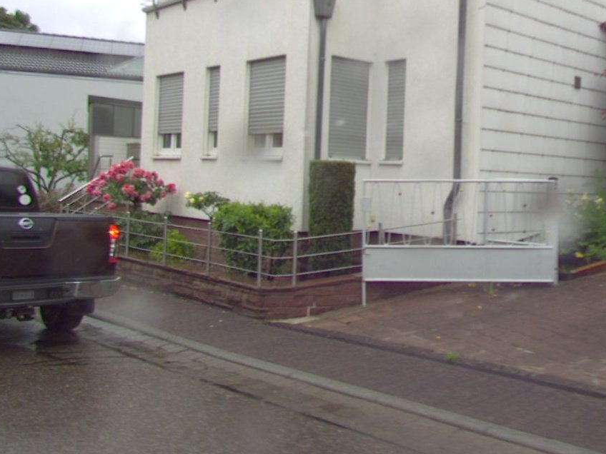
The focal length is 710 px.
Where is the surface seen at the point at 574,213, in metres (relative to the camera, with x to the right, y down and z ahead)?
(3.50, -0.15, 8.81)

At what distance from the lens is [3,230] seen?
6809 mm

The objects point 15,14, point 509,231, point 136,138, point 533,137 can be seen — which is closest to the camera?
point 509,231

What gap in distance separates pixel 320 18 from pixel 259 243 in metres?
3.30

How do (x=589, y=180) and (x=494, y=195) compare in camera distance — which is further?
(x=589, y=180)

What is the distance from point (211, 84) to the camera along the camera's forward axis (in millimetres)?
12083

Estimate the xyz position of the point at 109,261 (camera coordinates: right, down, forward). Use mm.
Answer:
(-1815, 304, 7369)

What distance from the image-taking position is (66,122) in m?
29.5

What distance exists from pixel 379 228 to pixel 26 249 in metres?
3.76

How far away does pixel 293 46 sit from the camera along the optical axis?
10064 millimetres

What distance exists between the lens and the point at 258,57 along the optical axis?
425 inches

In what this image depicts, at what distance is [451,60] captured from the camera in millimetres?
9245

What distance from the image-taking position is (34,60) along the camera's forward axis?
2973cm

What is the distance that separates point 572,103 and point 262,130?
465cm

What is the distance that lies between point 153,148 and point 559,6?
7.78m

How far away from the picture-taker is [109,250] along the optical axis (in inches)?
292

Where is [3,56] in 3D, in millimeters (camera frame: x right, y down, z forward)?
(-11638, -6656, 30283)

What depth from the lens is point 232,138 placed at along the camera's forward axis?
11444 millimetres

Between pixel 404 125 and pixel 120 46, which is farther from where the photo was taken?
pixel 120 46

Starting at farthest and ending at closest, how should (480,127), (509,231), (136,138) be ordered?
(136,138), (480,127), (509,231)

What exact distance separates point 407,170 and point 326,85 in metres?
1.63

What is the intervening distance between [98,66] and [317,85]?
23.0m

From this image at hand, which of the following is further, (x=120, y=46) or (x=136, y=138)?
(x=120, y=46)
